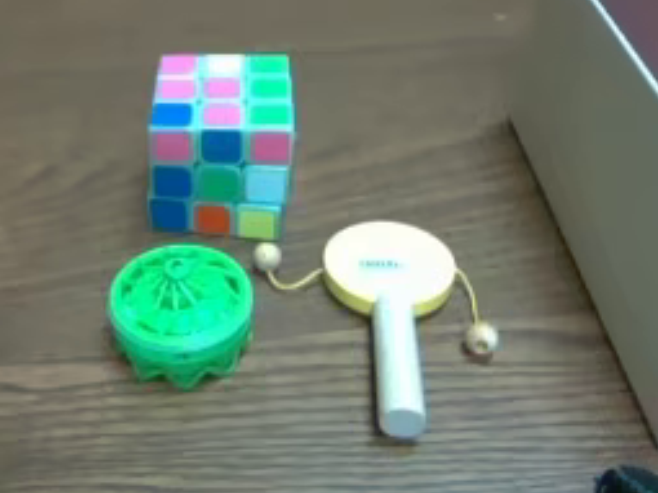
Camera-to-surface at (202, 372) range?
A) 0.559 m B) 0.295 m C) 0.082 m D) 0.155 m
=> B)
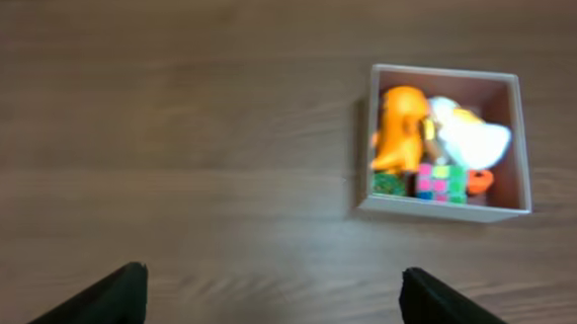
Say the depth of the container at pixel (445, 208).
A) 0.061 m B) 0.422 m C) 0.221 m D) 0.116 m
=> B)
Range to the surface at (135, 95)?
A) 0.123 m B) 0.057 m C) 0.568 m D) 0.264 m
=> C)
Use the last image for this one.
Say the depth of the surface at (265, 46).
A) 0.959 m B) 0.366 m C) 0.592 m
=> C)
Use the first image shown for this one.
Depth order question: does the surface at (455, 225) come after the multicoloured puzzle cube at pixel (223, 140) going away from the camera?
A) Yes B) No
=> A)
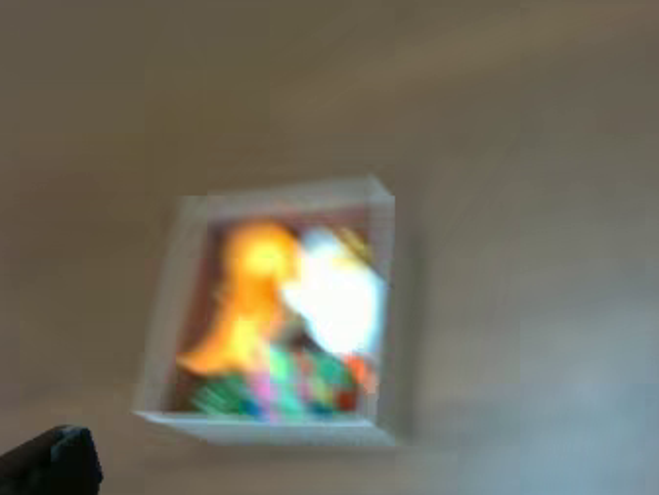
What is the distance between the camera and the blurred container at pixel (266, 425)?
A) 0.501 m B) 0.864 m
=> A)
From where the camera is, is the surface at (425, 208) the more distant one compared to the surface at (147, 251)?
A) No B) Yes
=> A)
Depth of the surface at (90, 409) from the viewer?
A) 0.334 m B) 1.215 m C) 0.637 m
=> C)
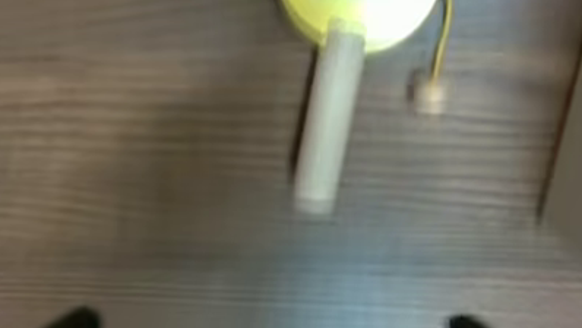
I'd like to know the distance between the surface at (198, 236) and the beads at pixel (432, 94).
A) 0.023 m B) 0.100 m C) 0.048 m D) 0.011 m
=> B)
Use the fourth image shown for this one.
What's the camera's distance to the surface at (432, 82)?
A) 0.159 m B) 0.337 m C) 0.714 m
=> A)
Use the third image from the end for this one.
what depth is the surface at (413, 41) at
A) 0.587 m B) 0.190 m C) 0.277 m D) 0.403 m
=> A)
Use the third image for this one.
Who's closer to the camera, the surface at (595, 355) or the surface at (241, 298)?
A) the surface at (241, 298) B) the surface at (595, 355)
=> B)
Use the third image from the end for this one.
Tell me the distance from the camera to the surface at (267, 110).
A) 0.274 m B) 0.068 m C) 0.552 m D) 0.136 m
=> C)
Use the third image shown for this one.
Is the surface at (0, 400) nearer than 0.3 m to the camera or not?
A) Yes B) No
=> B)
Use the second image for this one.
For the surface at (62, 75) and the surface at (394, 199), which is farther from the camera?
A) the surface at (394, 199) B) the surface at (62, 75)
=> B)
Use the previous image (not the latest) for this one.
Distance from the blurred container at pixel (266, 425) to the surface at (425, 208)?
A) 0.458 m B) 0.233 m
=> B)
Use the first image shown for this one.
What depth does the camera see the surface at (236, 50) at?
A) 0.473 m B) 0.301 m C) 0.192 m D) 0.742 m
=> A)
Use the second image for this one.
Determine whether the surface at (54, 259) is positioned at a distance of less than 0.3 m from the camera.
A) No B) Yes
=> A)
